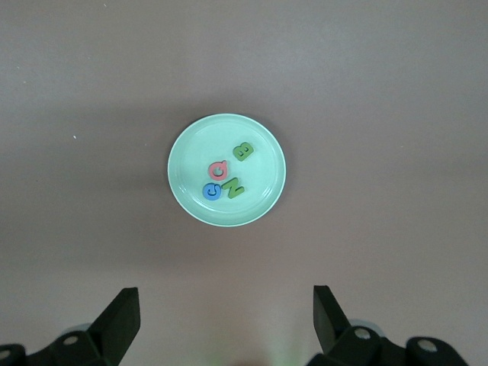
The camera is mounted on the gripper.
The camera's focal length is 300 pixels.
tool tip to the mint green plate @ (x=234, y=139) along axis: 35 cm.
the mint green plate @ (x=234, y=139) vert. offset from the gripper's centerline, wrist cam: Up by 10 cm.
